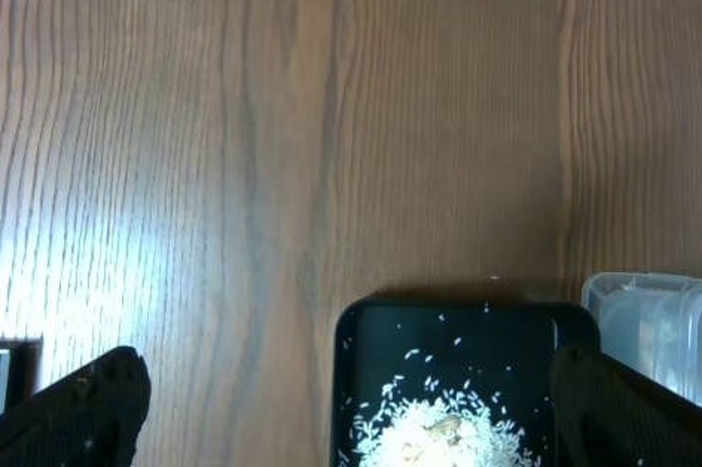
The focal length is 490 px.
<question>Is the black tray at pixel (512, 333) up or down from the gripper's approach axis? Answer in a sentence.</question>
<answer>The gripper should go down.</answer>
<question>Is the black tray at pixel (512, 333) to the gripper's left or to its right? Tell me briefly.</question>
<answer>Right, judging by the image.</answer>
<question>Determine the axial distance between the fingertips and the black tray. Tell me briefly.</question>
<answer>21.8 cm.</answer>
